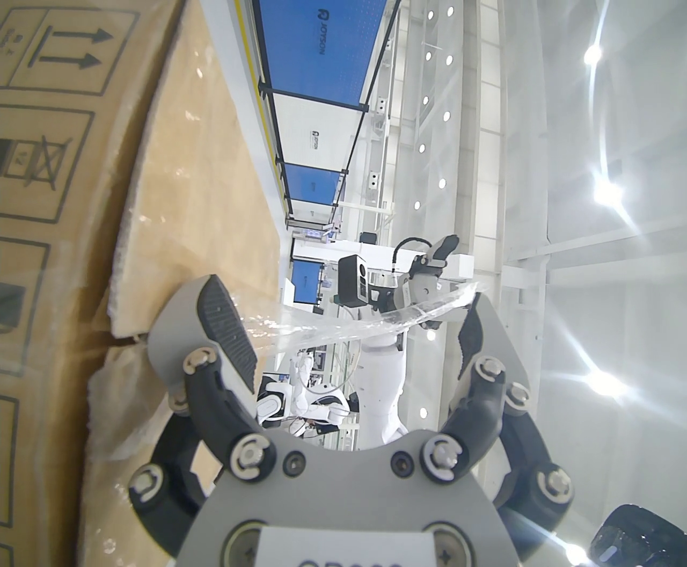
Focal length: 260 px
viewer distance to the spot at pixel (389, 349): 0.476 m
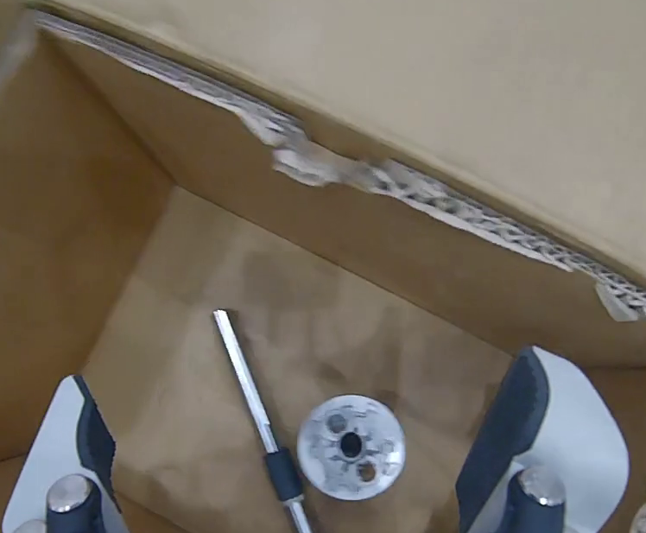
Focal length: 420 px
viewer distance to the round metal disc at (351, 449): 0.257 m
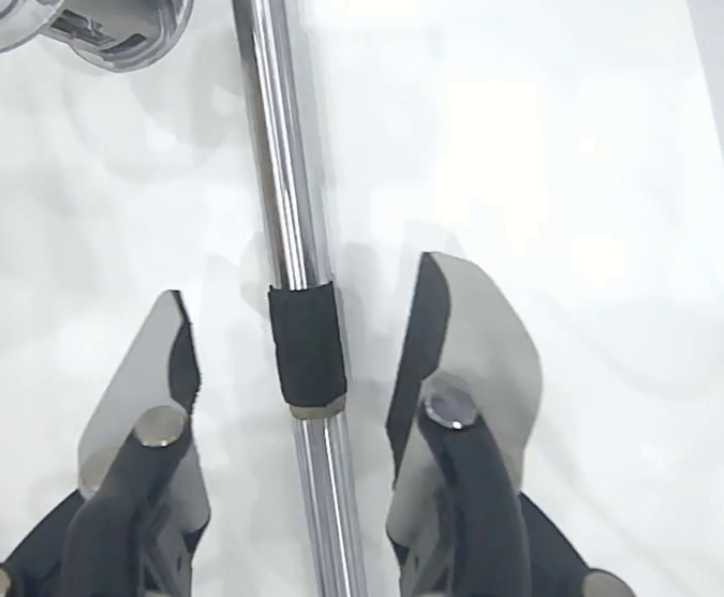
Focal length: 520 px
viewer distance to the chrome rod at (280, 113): 0.129 m
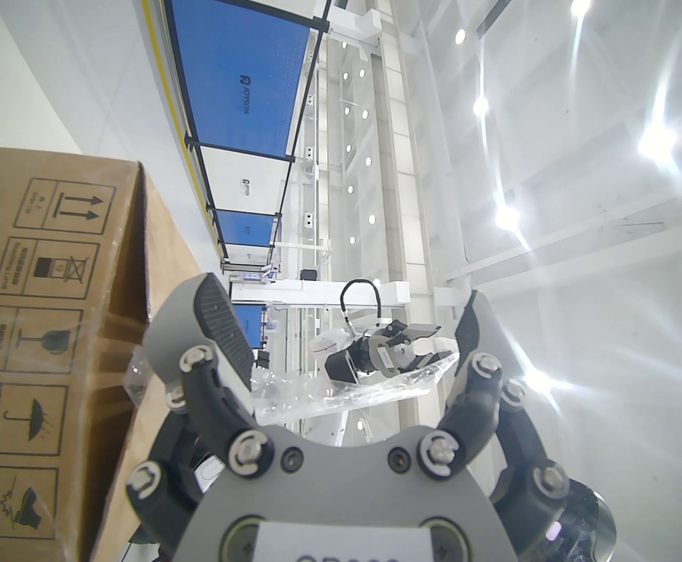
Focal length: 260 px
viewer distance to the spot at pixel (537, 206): 3.944 m
